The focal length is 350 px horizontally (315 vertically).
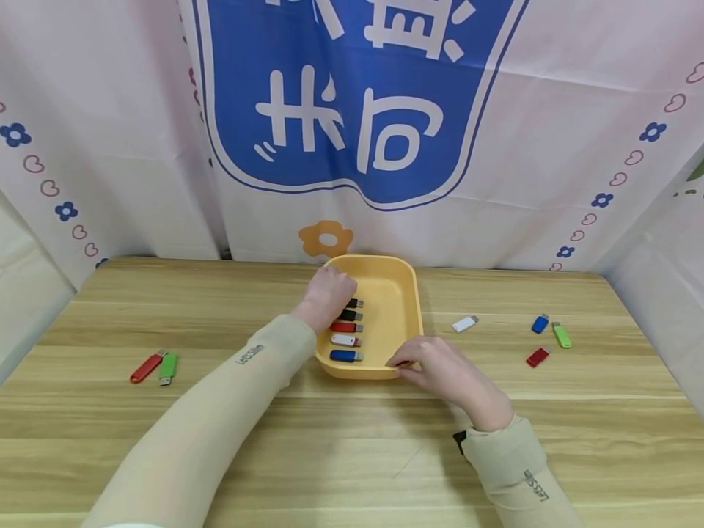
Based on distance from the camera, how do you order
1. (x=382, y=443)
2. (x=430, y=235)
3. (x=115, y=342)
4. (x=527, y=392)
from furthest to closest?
(x=430, y=235) > (x=115, y=342) > (x=527, y=392) > (x=382, y=443)

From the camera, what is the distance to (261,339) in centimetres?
40.0

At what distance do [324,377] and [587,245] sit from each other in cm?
58.4

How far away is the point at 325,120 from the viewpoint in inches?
20.07

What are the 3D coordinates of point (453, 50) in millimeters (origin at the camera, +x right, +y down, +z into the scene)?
(124, -292, 425)

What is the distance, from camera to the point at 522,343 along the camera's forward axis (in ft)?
1.89

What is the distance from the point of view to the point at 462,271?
726 millimetres

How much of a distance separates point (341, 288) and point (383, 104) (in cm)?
28.9

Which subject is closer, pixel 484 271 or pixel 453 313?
pixel 453 313

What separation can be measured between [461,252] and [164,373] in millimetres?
555

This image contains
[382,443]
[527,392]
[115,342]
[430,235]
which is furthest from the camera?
[430,235]

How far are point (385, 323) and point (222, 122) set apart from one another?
1.339 ft

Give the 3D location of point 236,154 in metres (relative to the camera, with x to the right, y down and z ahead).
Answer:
(-0.165, -0.175, 0.527)

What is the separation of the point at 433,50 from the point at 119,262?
66.4 cm

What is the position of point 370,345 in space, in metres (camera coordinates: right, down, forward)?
(0.030, 0.146, 0.568)

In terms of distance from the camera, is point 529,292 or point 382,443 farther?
point 529,292

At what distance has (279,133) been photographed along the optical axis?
0.50m

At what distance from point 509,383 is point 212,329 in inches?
18.94

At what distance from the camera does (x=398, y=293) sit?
0.64 metres

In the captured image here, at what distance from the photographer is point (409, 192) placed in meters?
0.60

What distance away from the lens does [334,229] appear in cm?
65.4

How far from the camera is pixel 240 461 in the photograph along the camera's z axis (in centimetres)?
45.0
